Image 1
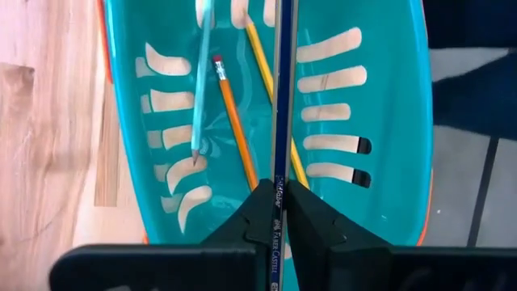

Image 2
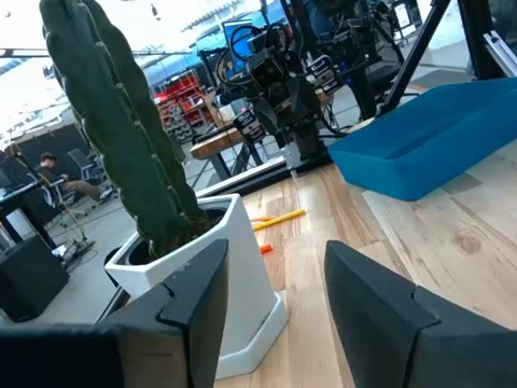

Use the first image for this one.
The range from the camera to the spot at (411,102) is 7 in.
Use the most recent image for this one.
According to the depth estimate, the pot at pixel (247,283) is 12 in from the camera.
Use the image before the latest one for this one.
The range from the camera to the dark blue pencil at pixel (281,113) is 4 in.
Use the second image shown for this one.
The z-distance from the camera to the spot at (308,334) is 13 in.
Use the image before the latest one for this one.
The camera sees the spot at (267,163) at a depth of 9 in.
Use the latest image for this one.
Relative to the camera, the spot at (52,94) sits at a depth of 167 in.
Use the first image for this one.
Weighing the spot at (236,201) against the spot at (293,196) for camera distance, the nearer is the spot at (293,196).
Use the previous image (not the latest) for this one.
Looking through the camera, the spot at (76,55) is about 8 in away.
